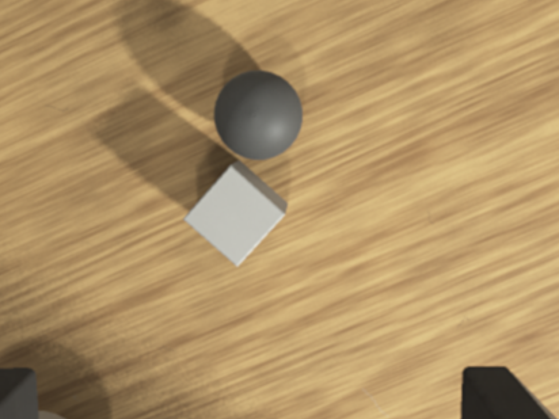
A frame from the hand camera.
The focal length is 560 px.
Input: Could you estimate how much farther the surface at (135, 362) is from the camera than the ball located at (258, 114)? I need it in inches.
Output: around 2.5 inches
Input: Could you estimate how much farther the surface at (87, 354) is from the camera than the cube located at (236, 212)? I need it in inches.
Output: around 1.9 inches
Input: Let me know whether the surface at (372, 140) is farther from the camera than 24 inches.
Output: no
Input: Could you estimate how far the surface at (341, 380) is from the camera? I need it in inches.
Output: around 11.4 inches
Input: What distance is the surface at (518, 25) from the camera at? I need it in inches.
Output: around 10.1 inches
